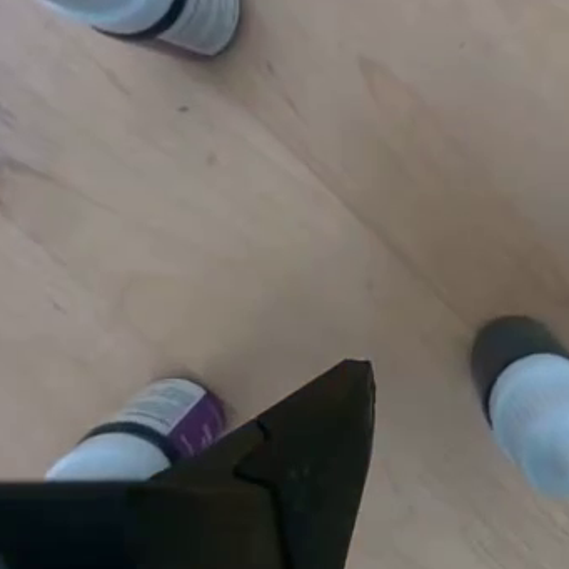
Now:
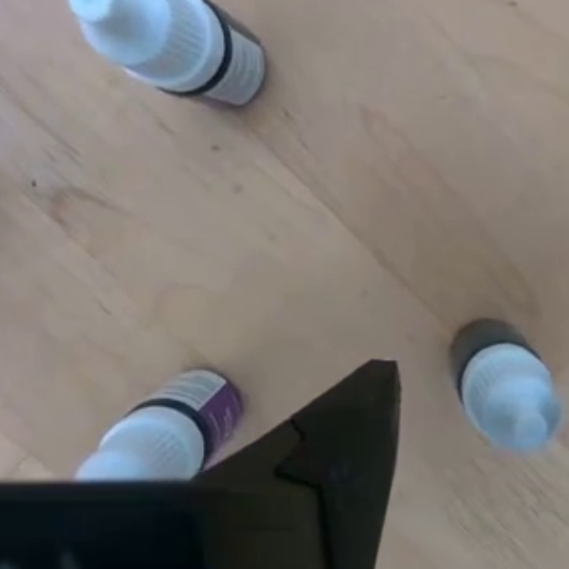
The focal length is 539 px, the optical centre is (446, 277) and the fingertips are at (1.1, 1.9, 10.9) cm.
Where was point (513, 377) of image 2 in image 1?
[563, 404]
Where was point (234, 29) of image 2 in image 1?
out of view
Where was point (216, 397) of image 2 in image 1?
[190, 415]
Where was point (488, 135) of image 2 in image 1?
[517, 93]
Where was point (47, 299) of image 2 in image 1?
out of view
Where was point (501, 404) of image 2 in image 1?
[550, 441]
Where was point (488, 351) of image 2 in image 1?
[523, 363]
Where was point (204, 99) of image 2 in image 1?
[162, 45]
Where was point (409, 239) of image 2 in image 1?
[421, 220]
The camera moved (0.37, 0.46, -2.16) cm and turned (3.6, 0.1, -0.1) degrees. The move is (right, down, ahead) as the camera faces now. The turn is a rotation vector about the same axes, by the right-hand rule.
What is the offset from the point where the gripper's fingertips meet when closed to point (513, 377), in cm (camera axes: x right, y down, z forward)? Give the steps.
Same point in image 1: (563, 404)
Lens distortion: small
Without the rotation = (563, 404) rotated by (-3.6, -0.1, 0.1) degrees = (564, 440)
Shift in y = 440 − 377 = 63 px
Pixels from centre = 440 − 277 = 163 px
Depth = (focal length × move down − pixels from centre × move ahead) / shift = (539 × 0.46 − 163 × (-2.16)) / 63 = (247.94 − (-352.08)) / 63 = 600.02 / 63 = 9.5 cm
Right of the camera = (x − centre x) × depth / focal length = (513 − 446) × 9.5 / 539 = 1.2 cm
Down from the camera = (y − centre y) × depth / focal length = (377 − 277) × 9.5 / 539 = 1.8 cm
From the fingertips = (right, down, depth) − fingertips = (1.2, 1.8, 9.5) − (1.1, 1.9, 10.9) = (0.1, -0.1, -1.4) cm
Between the fingers? yes
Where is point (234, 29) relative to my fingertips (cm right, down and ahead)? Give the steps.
Same point in image 1: out of view, so can't triangulate
Depth by eye ≈ 10.5 cm
Right of the camera = (x − centre x) × depth / focal length = (234 − 446) × 10.5 / 539 = -4.1 cm
Down from the camera = (y − centre y) × depth / focal length = (29 − 277) × 10.5 / 539 = -4.8 cm
From the fingertips = (right, down, depth) − fingertips = (-4.1, -4.8, 10.5) − (1.1, 1.9, 10.9) = (-5.2, -6.7, -0.4) cm
Between the fingers? no
